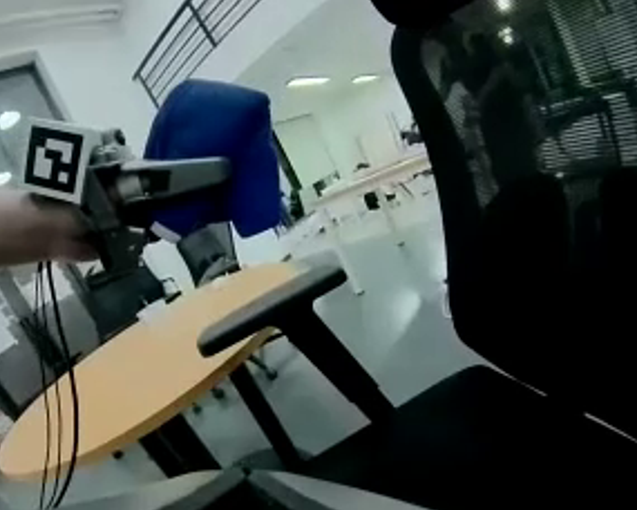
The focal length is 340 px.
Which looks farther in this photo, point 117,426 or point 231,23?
point 231,23

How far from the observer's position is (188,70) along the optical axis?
3933mm

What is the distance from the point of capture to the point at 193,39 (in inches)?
145.97

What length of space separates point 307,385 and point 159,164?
153.3 cm

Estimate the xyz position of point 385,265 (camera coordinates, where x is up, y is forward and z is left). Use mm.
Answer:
(-78, 2857, -560)

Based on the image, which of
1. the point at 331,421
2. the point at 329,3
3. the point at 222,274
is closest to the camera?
the point at 331,421

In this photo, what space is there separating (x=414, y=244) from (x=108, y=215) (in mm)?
2976

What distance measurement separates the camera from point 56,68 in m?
3.44

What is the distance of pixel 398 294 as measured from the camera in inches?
87.36

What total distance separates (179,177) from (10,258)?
17.8 cm

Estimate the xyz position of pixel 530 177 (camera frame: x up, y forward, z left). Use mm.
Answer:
(87, 354, -233)

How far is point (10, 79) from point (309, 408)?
213.06 inches

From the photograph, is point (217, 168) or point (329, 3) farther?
point (329, 3)

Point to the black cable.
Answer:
[74,399]

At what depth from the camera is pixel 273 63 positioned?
12.543 ft

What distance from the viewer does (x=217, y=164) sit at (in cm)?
28.9

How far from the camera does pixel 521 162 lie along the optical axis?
1.181ft

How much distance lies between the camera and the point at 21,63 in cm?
327.0
